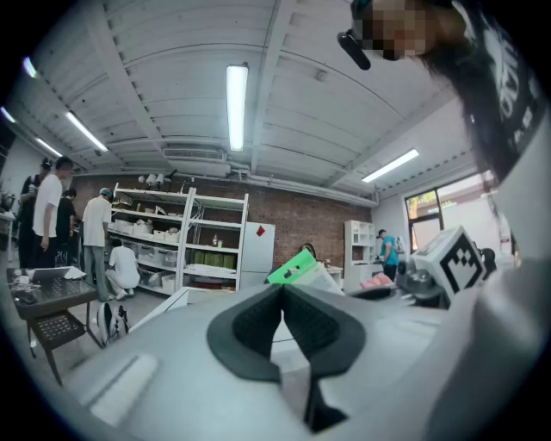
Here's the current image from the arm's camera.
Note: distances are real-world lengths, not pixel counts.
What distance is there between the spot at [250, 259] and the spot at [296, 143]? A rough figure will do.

Around 2.2 m

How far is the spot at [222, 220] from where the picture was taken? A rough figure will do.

Around 2.6 m

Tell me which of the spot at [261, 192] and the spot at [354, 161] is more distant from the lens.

The spot at [261, 192]

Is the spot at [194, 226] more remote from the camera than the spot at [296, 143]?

Yes

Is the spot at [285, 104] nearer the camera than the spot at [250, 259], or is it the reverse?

The spot at [285, 104]

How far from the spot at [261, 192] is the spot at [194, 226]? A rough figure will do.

Around 1.7 m

